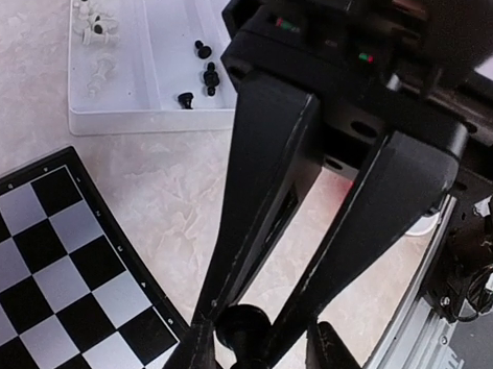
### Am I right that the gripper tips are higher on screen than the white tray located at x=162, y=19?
No.

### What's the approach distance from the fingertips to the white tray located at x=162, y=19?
373mm more.

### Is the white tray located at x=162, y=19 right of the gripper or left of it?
Going by the photo, left.

